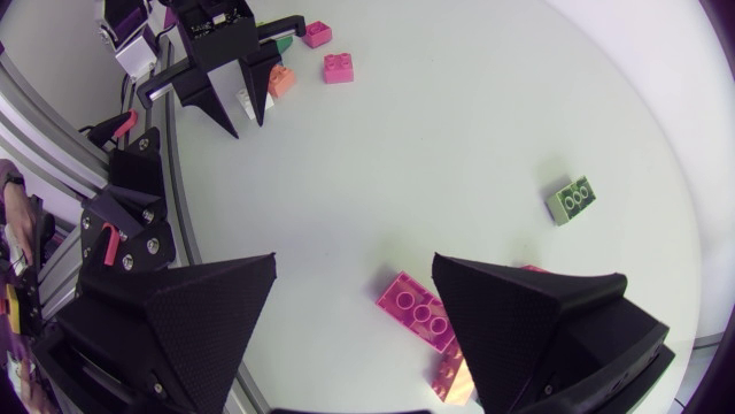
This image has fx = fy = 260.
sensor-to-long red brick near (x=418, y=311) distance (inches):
6.8
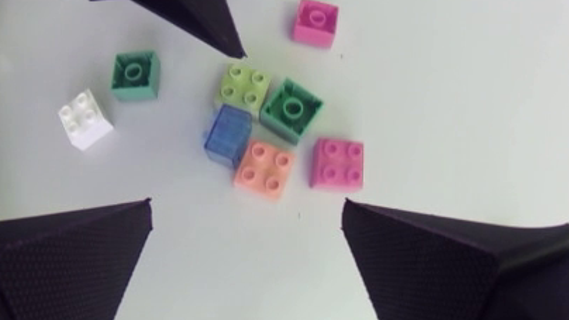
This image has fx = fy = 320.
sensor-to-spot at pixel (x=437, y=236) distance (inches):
2.6
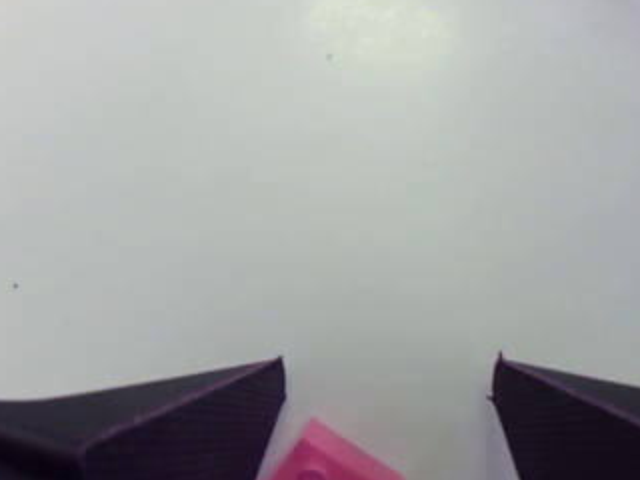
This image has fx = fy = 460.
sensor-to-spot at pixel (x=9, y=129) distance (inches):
5.5
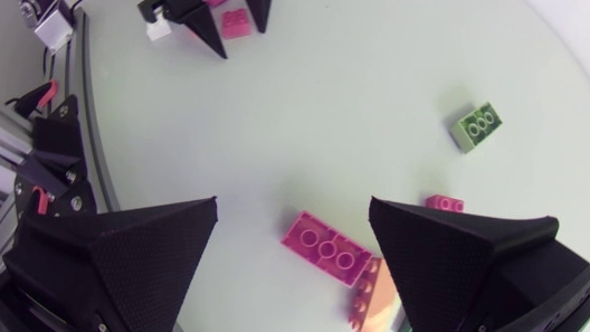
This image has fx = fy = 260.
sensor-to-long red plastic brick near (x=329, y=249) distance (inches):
7.2
